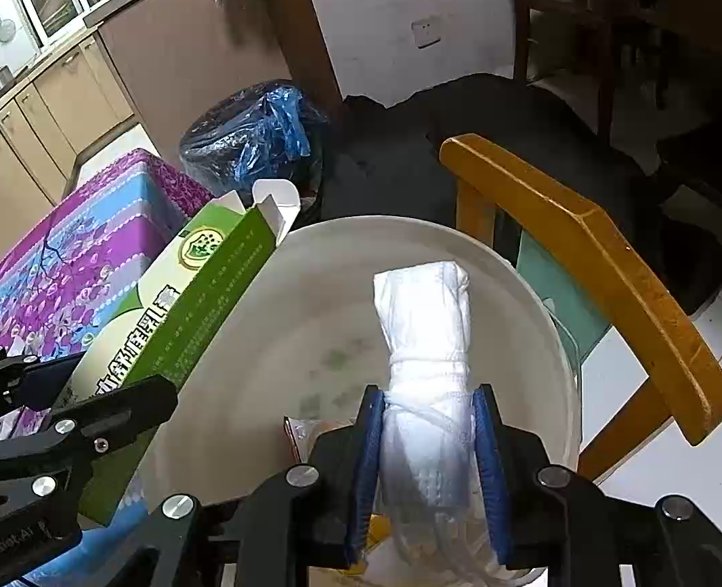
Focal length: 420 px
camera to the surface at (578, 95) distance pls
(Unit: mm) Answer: About 1189mm
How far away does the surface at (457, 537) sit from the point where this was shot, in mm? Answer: About 95mm
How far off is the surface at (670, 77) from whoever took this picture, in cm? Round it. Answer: About 96cm
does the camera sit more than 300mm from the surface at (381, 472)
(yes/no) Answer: No
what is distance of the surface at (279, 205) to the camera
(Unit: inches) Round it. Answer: About 7in
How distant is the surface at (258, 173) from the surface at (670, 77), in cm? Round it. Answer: About 133cm
